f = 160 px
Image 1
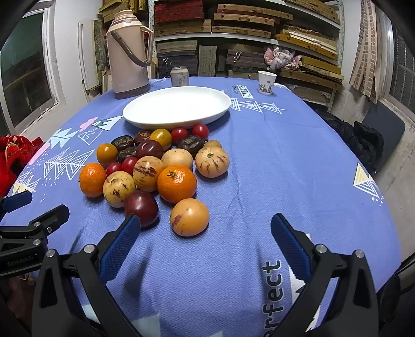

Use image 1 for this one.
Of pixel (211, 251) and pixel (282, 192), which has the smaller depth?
Pixel (211, 251)
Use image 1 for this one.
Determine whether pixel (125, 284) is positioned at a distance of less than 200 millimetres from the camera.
Yes
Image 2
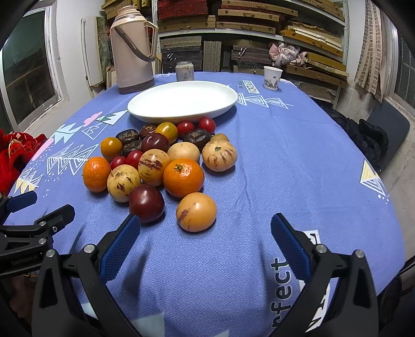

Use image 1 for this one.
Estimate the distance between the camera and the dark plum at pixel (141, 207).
145 millimetres
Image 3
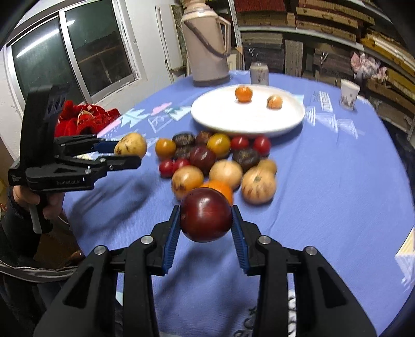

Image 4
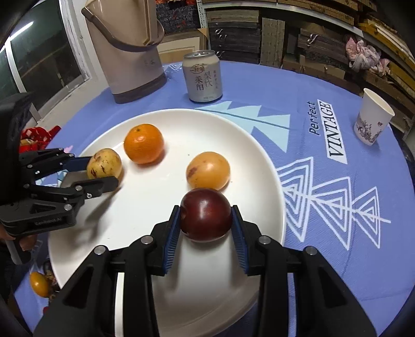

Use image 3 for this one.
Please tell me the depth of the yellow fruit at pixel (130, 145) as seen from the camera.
175 millimetres
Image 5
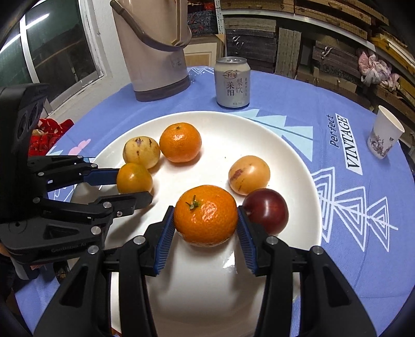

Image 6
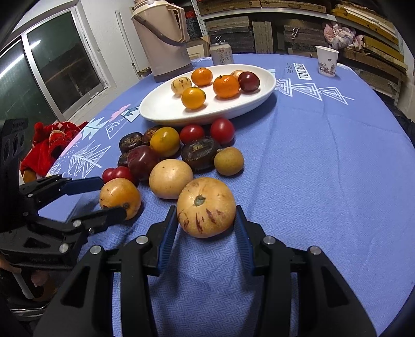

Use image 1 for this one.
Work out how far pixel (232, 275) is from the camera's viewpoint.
121 millimetres
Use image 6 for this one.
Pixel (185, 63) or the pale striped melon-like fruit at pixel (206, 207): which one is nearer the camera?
The pale striped melon-like fruit at pixel (206, 207)
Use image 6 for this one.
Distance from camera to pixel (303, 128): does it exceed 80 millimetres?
Yes
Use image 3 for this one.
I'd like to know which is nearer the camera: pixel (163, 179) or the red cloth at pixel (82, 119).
Pixel (163, 179)
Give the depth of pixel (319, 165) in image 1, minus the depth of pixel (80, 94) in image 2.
-814 millimetres
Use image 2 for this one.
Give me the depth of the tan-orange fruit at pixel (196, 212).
140 millimetres
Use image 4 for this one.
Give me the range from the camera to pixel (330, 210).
127 millimetres
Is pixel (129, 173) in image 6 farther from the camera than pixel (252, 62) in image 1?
No
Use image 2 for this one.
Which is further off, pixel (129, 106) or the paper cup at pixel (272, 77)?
The paper cup at pixel (272, 77)
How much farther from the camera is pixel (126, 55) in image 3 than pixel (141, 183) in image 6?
918 millimetres
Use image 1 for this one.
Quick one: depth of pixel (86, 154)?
261 millimetres
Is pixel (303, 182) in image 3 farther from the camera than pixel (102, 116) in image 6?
No
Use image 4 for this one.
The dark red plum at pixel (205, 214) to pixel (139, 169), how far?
118 millimetres
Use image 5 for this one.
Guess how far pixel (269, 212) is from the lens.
105 millimetres
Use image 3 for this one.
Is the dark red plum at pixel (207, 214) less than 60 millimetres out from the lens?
No
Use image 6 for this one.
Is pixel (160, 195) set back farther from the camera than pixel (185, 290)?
Yes
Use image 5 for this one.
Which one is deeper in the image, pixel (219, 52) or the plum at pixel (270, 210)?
Pixel (219, 52)
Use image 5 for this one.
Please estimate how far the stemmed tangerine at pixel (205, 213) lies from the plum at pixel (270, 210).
47 millimetres
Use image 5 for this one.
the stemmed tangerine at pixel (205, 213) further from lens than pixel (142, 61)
No
